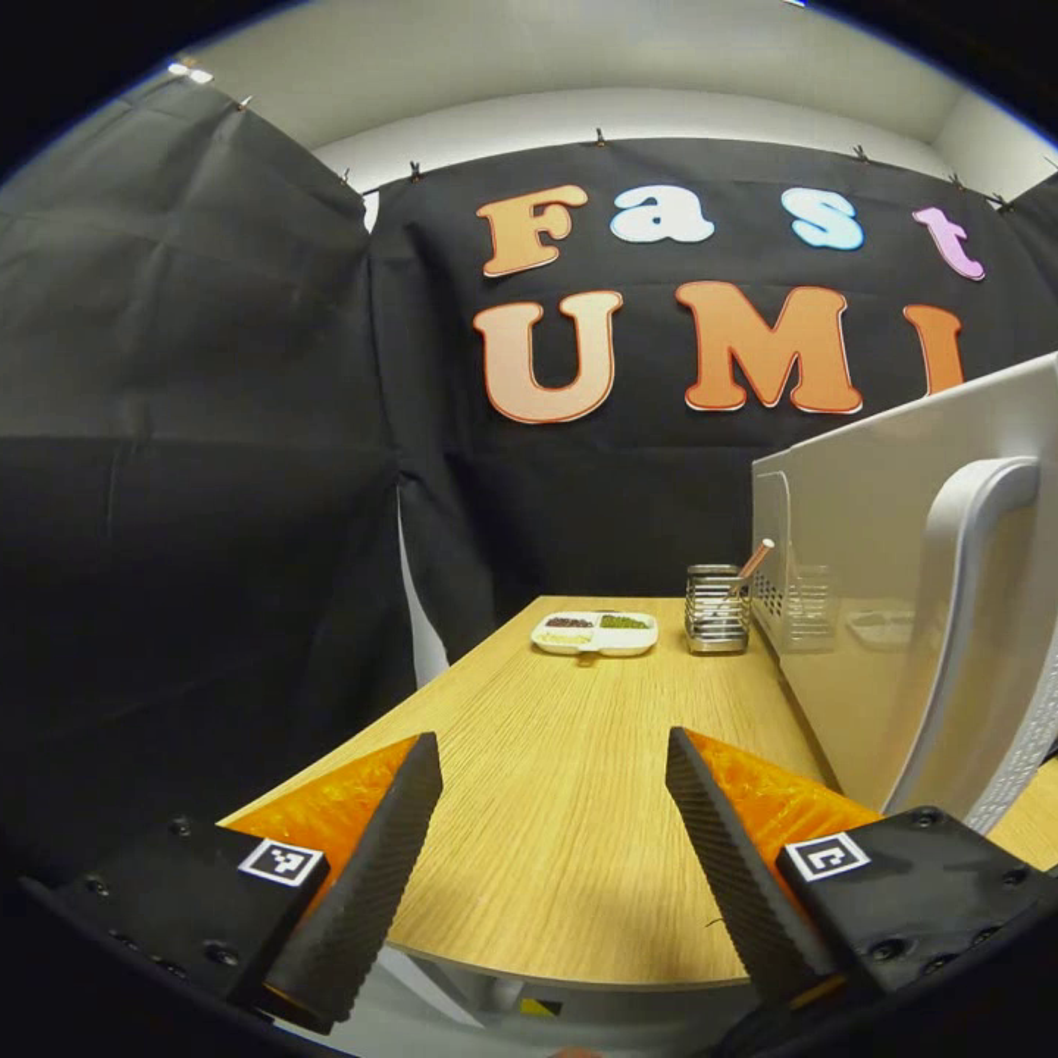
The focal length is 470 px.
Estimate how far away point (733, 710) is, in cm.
37.4
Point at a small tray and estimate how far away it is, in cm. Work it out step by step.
Pixel: (566, 641)
Edges: (532, 634), (657, 634)
Span in pixels = 657 − 532 = 125 px
Actual span ≈ 16.7 cm
Depth = focal length × actual span ÷ span in pixels = 470 × 16.7 ÷ 125 = 62.8 cm
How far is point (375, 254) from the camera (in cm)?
95.1
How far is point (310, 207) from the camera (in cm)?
71.4
